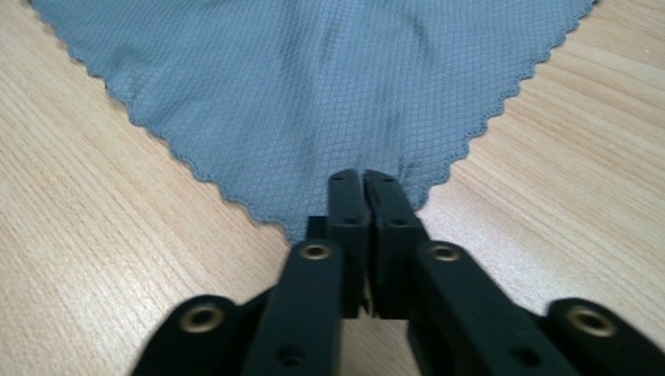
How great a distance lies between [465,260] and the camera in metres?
0.068

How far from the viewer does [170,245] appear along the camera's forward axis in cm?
11.3

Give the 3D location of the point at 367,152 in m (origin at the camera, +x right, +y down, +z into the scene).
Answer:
(0.012, -0.012, 0.115)

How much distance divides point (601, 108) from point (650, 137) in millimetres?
19

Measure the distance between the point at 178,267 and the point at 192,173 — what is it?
0.035 m

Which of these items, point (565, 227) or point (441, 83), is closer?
point (565, 227)

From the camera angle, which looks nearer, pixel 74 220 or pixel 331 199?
pixel 331 199

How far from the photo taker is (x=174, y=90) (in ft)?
0.471

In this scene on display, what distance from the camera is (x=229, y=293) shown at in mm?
105

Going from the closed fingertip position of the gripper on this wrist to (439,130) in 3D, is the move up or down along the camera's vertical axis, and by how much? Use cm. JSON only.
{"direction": "up", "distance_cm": 3.1}

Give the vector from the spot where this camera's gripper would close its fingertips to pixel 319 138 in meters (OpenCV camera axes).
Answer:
(-0.013, -0.025, 0.004)

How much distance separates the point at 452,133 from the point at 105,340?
135 mm

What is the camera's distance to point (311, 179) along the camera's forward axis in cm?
10.8

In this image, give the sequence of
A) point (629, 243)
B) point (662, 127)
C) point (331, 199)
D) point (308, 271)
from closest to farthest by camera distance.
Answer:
1. point (308, 271)
2. point (331, 199)
3. point (629, 243)
4. point (662, 127)

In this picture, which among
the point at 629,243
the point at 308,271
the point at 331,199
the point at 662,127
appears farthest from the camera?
the point at 662,127

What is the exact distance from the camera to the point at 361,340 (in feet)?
0.326

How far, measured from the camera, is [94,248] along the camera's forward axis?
0.112 metres

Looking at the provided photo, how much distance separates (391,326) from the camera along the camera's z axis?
0.100 meters

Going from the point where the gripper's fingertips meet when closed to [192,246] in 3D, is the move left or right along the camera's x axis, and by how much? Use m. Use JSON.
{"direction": "left", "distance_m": 0.055}

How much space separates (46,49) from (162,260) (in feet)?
0.406

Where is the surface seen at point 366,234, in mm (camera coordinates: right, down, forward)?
(8, 10, 77)

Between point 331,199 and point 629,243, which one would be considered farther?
point 629,243

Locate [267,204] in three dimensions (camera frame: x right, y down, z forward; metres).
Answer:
(-0.020, 0.005, 0.109)

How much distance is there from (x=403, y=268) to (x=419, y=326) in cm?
1.3

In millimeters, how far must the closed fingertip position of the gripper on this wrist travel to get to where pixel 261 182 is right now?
34

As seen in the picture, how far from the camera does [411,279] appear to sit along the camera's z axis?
0.243 ft

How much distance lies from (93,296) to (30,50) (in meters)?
0.126
